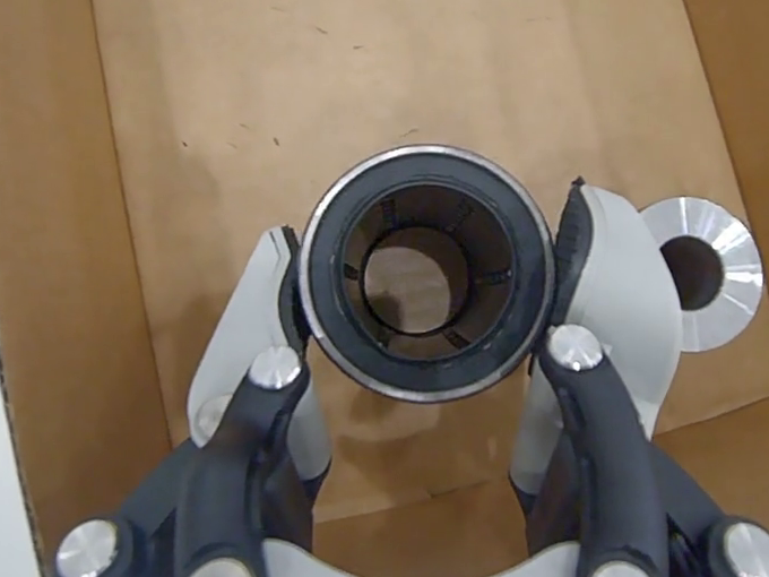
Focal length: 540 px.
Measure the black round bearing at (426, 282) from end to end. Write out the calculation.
Actual span ≈ 5.0 cm
Endpoints: (426, 146), (426, 401)
Span in the image = 401 - 146 = 255 px
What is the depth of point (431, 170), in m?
0.112
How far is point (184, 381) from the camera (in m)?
0.167
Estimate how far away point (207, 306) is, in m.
0.170
